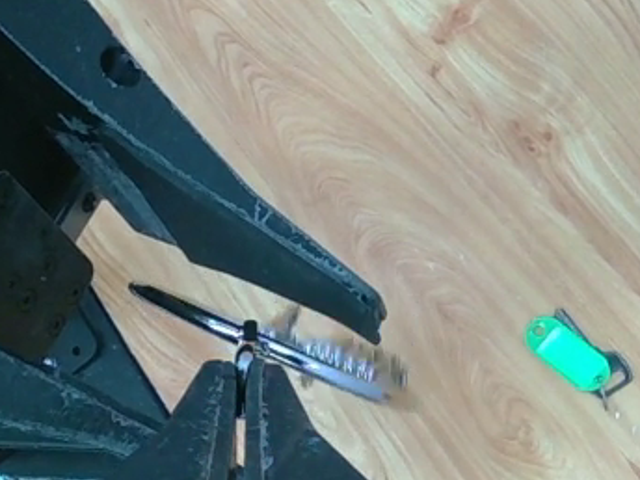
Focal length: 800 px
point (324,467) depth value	9.1cm
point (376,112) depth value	50.4cm
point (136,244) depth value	52.0cm
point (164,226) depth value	18.9cm
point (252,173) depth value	51.3cm
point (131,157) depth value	16.5cm
